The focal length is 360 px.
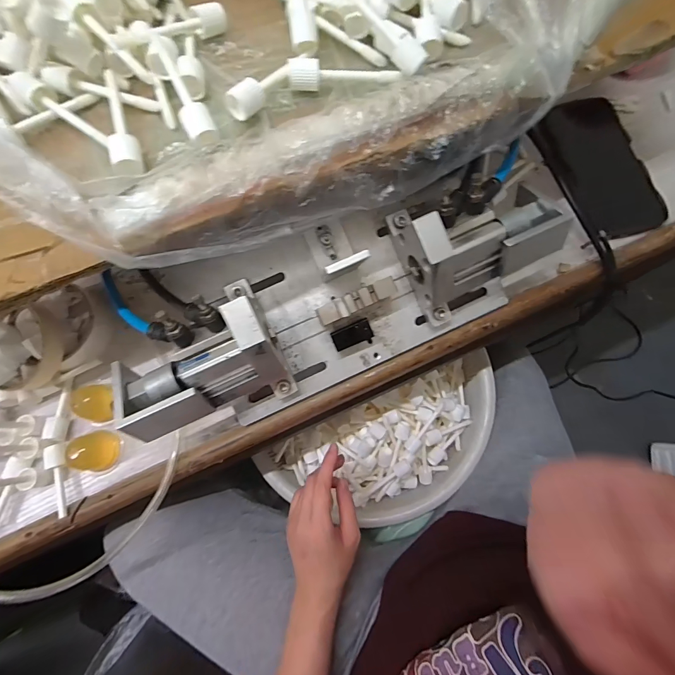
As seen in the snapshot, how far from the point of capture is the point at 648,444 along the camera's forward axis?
1.001 m

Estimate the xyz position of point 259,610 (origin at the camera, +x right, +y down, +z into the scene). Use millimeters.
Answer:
(-81, 284, 381)

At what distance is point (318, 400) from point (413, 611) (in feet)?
0.727

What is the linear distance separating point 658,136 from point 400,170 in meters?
0.387

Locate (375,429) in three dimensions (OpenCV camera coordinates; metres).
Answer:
(0.051, 0.121, 0.483)

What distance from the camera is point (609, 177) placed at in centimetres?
41.4

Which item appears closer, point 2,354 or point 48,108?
point 48,108

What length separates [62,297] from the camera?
0.372 metres

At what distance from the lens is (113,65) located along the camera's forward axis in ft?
0.845

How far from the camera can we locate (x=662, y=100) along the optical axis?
0.425 m

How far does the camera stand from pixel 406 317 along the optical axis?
34.3cm

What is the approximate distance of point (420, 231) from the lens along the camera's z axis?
0.272 m

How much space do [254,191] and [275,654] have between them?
0.432m

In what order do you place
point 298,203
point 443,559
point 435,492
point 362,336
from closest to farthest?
1. point 298,203
2. point 362,336
3. point 443,559
4. point 435,492

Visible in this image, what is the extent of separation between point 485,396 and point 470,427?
0.162 ft

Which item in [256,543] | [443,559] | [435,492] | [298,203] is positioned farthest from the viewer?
[435,492]

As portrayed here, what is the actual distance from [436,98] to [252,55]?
0.146 metres

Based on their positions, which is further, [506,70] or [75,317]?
[75,317]

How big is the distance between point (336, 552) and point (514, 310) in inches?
11.69

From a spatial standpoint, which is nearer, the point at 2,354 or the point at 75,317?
the point at 2,354

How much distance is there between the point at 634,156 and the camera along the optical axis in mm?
391

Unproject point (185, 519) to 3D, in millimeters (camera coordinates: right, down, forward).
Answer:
(-170, 204, 408)

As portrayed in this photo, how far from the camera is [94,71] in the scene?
25.6cm
